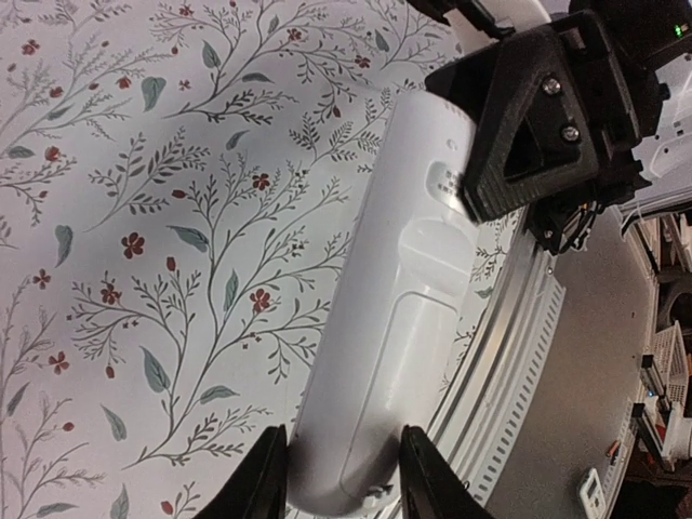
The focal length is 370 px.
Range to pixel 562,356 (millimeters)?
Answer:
411 mm
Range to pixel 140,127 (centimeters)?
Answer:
23.1 cm
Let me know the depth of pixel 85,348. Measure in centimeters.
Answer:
19.0 cm
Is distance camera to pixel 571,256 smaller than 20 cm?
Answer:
No
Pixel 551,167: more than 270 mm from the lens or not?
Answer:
No
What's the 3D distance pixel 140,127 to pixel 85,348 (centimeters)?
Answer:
15.9 cm
